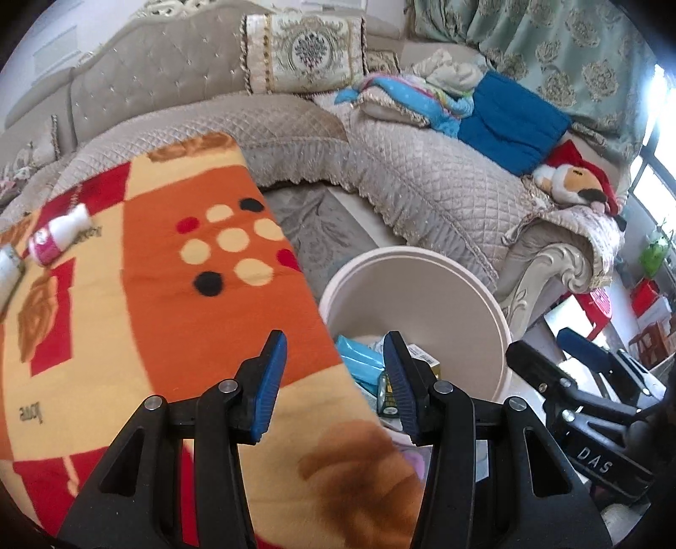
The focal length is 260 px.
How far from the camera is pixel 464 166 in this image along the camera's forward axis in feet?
2.156

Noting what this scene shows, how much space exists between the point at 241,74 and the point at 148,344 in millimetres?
1468

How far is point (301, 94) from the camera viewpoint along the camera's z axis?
1.168 meters

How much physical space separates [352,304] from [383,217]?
636mm

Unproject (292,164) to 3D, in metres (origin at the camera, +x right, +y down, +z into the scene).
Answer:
(-0.181, -0.476, 1.029)

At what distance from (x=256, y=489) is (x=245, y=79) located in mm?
1582

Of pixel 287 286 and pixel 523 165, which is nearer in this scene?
pixel 287 286

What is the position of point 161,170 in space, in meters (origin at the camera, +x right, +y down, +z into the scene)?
(-0.285, -0.174, 0.333)

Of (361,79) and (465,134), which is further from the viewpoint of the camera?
(361,79)

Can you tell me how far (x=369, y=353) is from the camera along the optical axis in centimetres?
43.4

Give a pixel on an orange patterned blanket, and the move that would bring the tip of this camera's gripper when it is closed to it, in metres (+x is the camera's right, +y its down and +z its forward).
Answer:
(169, 321), offset (-0.137, 0.003, 0.052)

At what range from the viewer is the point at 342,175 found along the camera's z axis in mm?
1131

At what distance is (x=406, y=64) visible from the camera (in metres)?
1.310

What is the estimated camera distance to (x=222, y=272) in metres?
0.220

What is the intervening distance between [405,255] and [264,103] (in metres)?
0.993

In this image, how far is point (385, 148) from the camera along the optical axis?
86.3 centimetres

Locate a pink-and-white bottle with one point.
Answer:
(59,239)

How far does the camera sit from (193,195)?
290 millimetres

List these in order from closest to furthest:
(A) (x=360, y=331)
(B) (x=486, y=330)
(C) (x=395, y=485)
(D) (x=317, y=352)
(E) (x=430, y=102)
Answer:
(C) (x=395, y=485), (D) (x=317, y=352), (B) (x=486, y=330), (A) (x=360, y=331), (E) (x=430, y=102)
